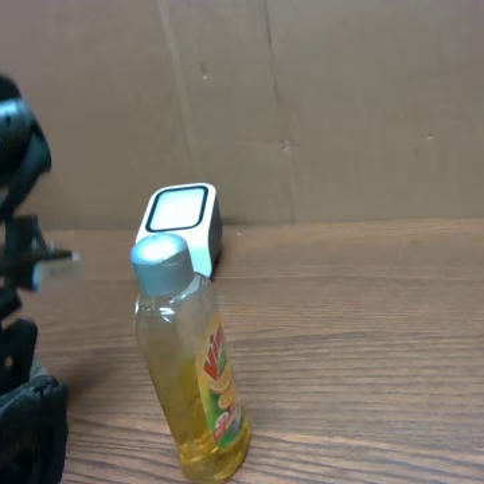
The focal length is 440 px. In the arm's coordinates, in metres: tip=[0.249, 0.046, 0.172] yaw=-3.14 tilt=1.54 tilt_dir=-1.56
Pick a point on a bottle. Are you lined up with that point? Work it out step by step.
Bottle: at (179, 323)
Where the gripper would land if lowered vertically: below the image
Offset right in the image ≈ -0.075 m
Offset up in the image ≈ 0.126 m
Image right, in the arm's axes = (cos(yaw), sin(yaw)) = (cos(-3.14), sin(-3.14)) = (-1.000, -0.002)
Image up, in the arm's axes = (-sin(yaw), cos(yaw)) = (0.002, -1.000)
Move = offset right × image right + offset up × image up = -0.075 × (-1.000, -0.002) + 0.126 × (0.002, -1.000) = (0.075, -0.126) m
New position = tip + move = (0.249, 0.046) + (0.075, -0.126) = (0.324, -0.080) m
Length of the move = √(0.075² + (-0.126)²) = 0.147 m
Lined up (within 0.02 m)? 0.147 ≥ 0.02, so no
